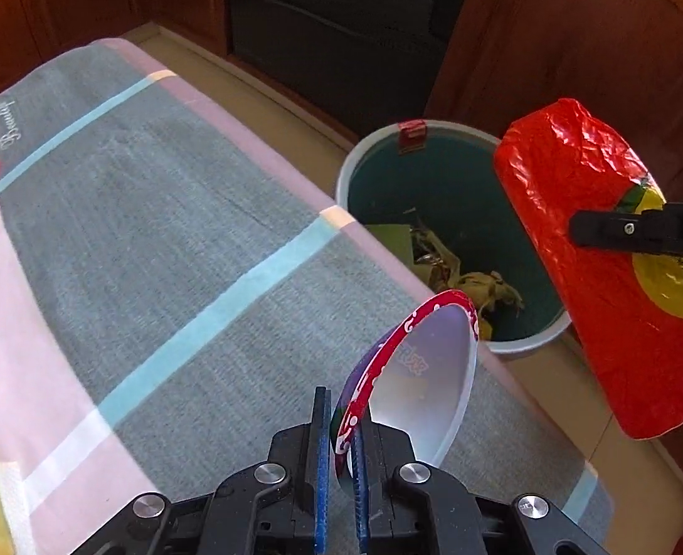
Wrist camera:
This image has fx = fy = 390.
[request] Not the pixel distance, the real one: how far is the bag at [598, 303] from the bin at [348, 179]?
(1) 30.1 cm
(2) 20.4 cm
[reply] (2) 20.4 cm
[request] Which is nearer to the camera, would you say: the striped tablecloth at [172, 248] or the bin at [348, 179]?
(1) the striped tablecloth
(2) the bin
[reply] (1) the striped tablecloth
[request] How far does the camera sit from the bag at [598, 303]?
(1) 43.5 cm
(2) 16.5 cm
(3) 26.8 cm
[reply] (2) 16.5 cm
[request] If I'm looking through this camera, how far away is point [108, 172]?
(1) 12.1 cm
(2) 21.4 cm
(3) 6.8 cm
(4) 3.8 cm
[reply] (2) 21.4 cm
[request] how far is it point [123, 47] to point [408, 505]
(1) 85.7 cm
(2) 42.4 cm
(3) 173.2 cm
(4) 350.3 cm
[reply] (2) 42.4 cm
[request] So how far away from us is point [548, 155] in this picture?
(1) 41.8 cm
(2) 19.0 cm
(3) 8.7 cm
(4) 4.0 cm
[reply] (2) 19.0 cm
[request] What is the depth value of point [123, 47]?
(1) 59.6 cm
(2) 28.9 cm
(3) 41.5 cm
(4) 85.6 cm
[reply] (2) 28.9 cm
